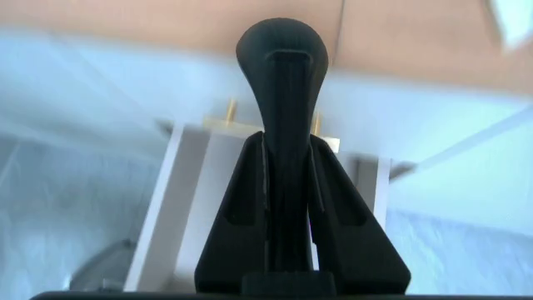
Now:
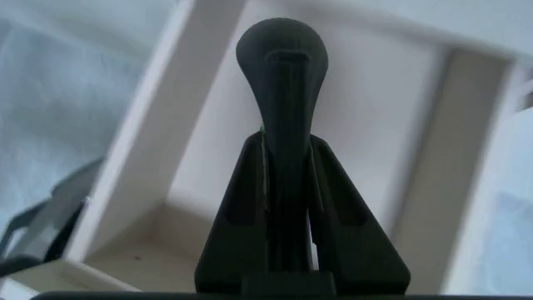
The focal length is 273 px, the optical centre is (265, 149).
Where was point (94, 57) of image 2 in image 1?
[92, 155]
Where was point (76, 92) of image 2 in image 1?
[78, 188]
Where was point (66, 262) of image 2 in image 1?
out of view
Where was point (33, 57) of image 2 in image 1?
[38, 163]
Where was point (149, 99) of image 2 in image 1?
[159, 210]
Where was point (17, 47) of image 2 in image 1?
[22, 156]
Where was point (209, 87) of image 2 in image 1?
[196, 183]
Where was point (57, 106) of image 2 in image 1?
[60, 202]
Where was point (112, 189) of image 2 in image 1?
[139, 276]
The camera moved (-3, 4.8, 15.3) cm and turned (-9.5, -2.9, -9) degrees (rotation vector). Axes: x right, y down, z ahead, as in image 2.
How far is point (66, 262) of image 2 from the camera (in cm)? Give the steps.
Same point in image 1: out of view, so can't triangulate
Estimated depth ≈ 26.0 cm
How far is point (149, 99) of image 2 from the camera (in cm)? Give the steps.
Same point in image 1: (159, 210)
Lens distortion: small
Without the rotation = (159, 210) rotated by (9.5, 2.9, 9) degrees = (172, 148)
Parallax in y = 148 − 99 = 49 px
Pixels from centre = 148 − 149 = -1 px
Depth = (focal length × move down − pixels from centre × move ahead) / parallax = (273 × 4.8 − (-1) × 15.3) / 49 = (1310.4 − (-15.3)) / 49 = 1325.7 / 49 = 27.1 cm
